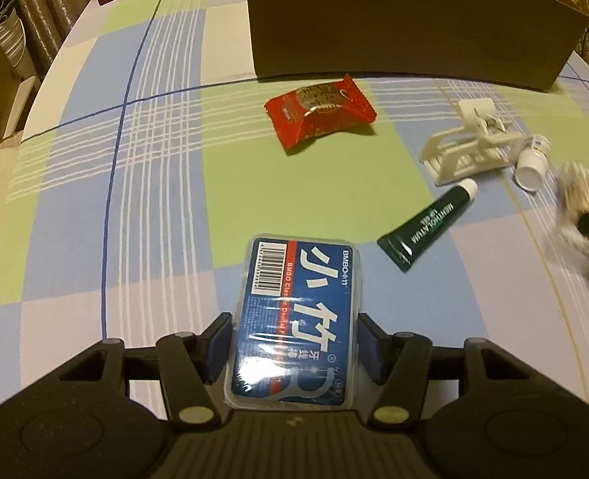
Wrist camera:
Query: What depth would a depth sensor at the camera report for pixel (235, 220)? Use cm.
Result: 20.1
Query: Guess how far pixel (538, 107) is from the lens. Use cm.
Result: 26.3
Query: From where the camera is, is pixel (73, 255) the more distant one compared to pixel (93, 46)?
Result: No.
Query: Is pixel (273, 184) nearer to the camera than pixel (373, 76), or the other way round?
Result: pixel (273, 184)
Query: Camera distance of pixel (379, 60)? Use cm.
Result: 25.2
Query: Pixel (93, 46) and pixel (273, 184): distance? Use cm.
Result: 32.2
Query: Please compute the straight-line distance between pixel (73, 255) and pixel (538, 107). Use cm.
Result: 44.1
